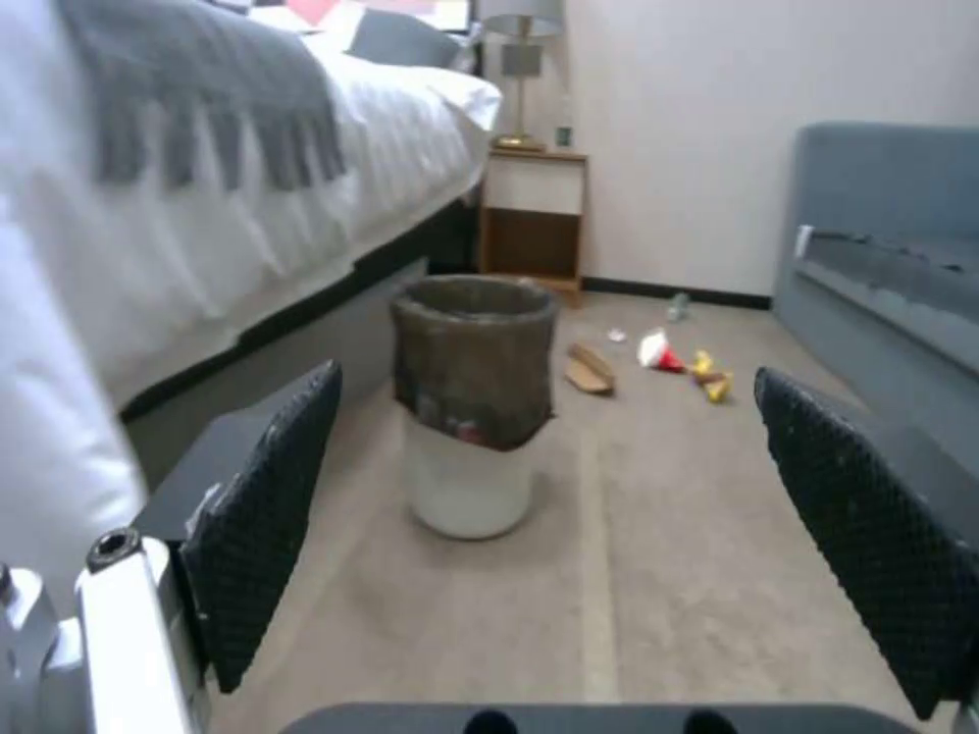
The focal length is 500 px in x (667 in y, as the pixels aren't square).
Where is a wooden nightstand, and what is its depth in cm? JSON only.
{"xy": [531, 217], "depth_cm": 193.9}
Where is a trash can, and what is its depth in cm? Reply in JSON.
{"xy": [474, 334], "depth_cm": 62.3}
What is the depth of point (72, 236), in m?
0.403
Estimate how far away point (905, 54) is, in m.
1.716
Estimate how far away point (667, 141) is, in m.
1.931
